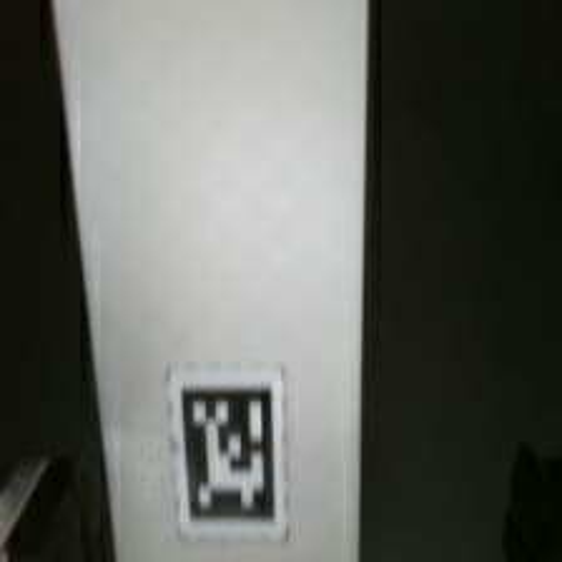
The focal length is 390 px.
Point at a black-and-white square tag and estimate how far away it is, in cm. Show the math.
Position in the image: (227, 422)
Edge pixels: (173, 454), (281, 451)
Size in the image = sqrt((281 - 173)^2 + (454 - 451)^2) = 108 px
Real size: about 2.5 cm
Depth = focal length * real size / size in the image = 390 * 2.5 / 108 = 9.0 cm
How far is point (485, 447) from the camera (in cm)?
11.8
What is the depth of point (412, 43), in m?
0.099
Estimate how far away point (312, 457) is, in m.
0.088
